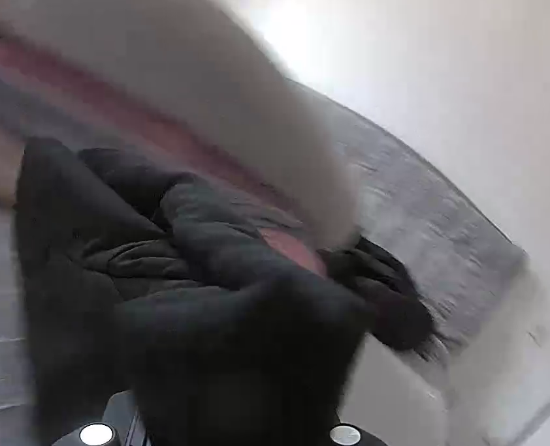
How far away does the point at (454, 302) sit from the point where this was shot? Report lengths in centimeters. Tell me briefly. The camera is 183.4 centimetres from the point at (454, 302).
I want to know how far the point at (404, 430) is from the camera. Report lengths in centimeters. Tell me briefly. Maybe 75.0 centimetres.
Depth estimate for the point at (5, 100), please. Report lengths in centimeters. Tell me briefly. Close to 46.1 centimetres.
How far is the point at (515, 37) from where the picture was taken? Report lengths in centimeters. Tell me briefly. 178.1 centimetres.
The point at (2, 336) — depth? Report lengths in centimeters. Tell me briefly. I'd estimate 30.7 centimetres.
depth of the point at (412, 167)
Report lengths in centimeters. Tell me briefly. Approximately 191.5 centimetres.
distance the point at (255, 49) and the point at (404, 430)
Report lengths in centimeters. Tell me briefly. Looks like 78.7 centimetres.
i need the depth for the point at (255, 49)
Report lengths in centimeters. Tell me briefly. 61.2 centimetres, roughly.
